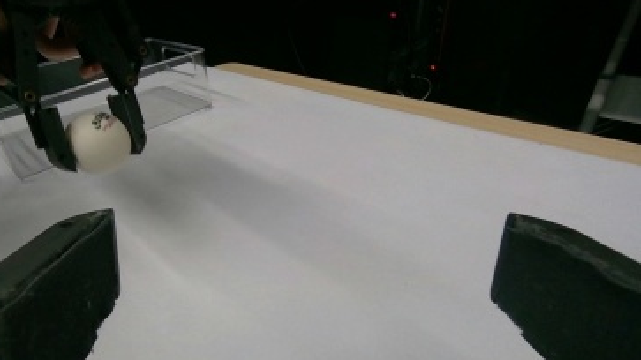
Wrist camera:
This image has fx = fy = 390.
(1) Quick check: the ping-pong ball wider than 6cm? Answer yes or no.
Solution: no
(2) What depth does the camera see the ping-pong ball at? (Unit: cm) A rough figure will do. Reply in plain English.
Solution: The ping-pong ball lies at roughly 23cm from the camera.
